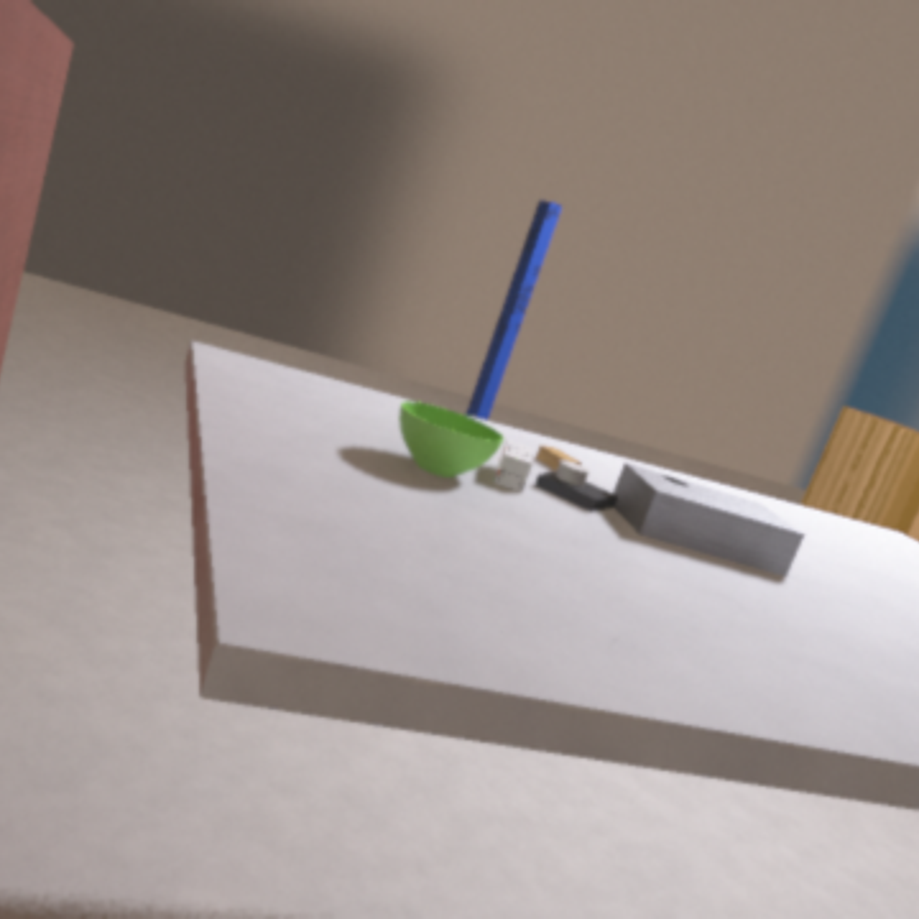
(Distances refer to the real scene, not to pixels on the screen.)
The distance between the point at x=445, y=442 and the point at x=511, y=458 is 4 in.
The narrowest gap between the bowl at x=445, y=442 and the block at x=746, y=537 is 6 in.
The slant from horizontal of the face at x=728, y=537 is 90°.
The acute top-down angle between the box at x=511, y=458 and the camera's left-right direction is 86°.
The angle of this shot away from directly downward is 78°.
